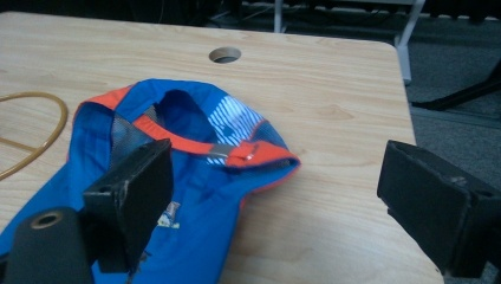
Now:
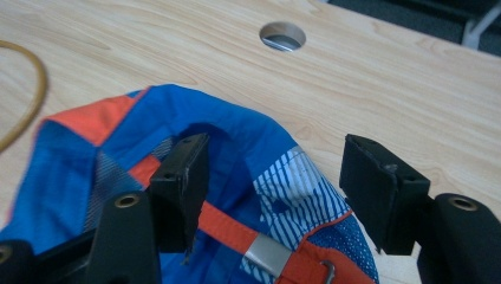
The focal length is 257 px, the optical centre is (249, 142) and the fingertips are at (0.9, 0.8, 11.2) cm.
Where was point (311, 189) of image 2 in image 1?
[241, 112]
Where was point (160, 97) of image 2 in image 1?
[145, 84]
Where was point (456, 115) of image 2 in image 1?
[345, 76]
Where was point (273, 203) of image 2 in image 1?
[222, 128]
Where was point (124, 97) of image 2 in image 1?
[124, 87]
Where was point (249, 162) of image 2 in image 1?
[204, 109]
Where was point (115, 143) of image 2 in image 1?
[123, 107]
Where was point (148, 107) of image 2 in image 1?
[139, 89]
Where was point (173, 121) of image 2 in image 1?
[154, 96]
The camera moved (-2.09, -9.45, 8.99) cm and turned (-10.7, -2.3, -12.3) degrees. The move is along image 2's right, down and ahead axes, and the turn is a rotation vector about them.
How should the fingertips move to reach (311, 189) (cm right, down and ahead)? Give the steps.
Same point in image 1: (241, 112)
Lens distortion: small
Without the rotation = (241, 112) rotated by (10.7, 2.3, 12.3) degrees = (263, 62)
Disparity in y = 62 - 189 = -127 px
Pixels from centre = 62 - 142 = -80 px
Depth = (focal length · move down - pixels from centre · move ahead) / disparity = (257 · (-9.45) - (-80) · 8.99) / (-127) = (-2428.65 - (-719.2)) / (-127) = -1709.45 / (-127) = 13.5 cm
Right of the camera = (x - centre x) · depth / focal length = (311 - 249) · 13.5 / 257 = 3.3 cm
Down from the camera = (y - centre y) · depth / focal length = (189 - 142) · 13.5 / 257 = 2.5 cm
Offset = (right, down, depth) - fingertips = (3.3, 2.5, 13.5) - (0.9, 0.8, 11.2) = (2.4, 1.7, 2.3) cm
If I closed now, would that point be between the fingertips? no
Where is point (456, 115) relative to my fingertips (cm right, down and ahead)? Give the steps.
Same point in image 1: (345, 76)
Lens distortion: small
Without the rotation = (345, 76) rotated by (10.7, 2.3, 12.3) degrees = (382, 46)
Disparity in x = 382 - 456 = -74 px
Pixels from centre = 382 - 249 = 133 px
Depth = (focal length · move right - pixels from centre · move ahead) / disparity = (257 · (-2.09) - 133 · 8.99) / (-74) = (-537.13 - 1195.67) / (-74) = -1732.8 / (-74) = 23.4 cm
Right of the camera ≈ 19.1 cm
Down from the camera ≈ -2.5 cm
Offset = (right, down, depth) - fingertips = (19.1, -2.5, 23.4) - (0.9, 0.8, 11.2) = (18.2, -3.3, 12.2) cm
If I closed now, would that point be between the fingertips? no
